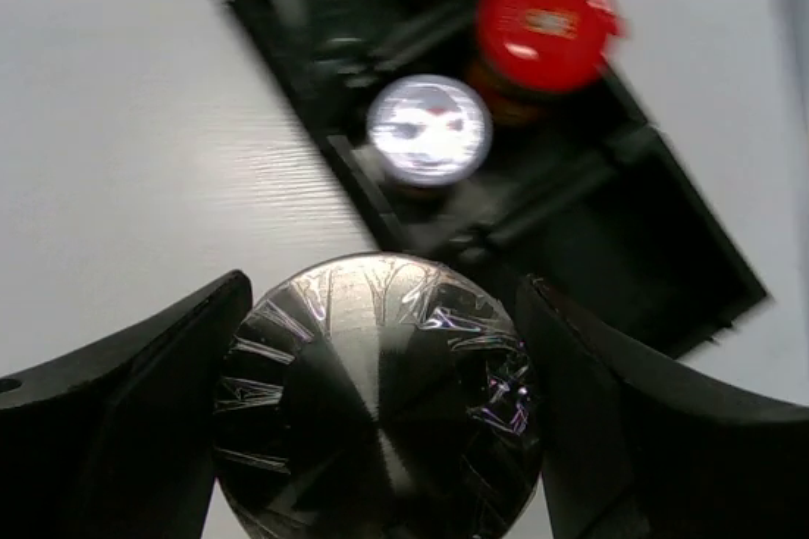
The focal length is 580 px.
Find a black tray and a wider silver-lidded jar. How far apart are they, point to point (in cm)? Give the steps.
Black tray: pixel (611, 240), depth ≈ 39.9 cm
Wider silver-lidded jar: pixel (376, 433), depth ≈ 10.9 cm
Difference in the image plane ≈ 15.0 cm
Depth difference = 39.9 - 10.9 = 29.0 cm
Straight-line distance = √(difference in the image plane² + depth difference²) = √(15.0² + 29.0²) = 32.6 cm
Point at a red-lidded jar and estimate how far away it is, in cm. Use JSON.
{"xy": [546, 19], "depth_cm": 26.8}
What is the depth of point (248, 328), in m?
0.11
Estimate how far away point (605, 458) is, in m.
0.09
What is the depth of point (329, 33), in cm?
34.0
